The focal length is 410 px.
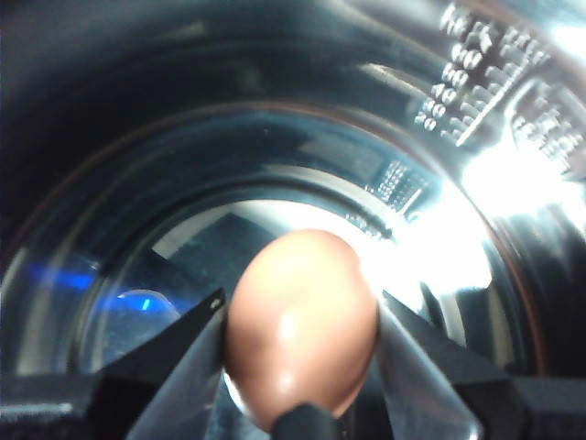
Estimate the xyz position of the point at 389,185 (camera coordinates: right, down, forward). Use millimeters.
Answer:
(38, -14, 175)

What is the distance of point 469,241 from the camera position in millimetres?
158

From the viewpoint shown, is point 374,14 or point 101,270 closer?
point 374,14

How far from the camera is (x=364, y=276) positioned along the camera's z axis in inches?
4.62

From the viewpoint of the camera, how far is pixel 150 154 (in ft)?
0.54

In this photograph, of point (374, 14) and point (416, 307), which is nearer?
point (374, 14)

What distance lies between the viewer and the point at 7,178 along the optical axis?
12.7 centimetres

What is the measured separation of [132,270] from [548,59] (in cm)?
16.9

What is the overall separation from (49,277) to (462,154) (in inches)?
6.15

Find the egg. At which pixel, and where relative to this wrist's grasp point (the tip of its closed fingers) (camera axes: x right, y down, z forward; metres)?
(300, 326), offset (0.000, 0.000, -0.034)

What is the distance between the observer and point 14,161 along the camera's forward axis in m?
0.13

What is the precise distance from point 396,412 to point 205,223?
11.7cm

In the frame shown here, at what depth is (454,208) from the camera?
0.16m

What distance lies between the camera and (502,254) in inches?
5.83

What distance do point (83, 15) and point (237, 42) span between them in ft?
0.14

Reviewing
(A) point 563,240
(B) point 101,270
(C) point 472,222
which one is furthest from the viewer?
(B) point 101,270

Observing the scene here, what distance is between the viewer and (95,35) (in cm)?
11.5

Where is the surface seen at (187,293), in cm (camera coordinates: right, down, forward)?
(-5.0, 3.3, 18.3)
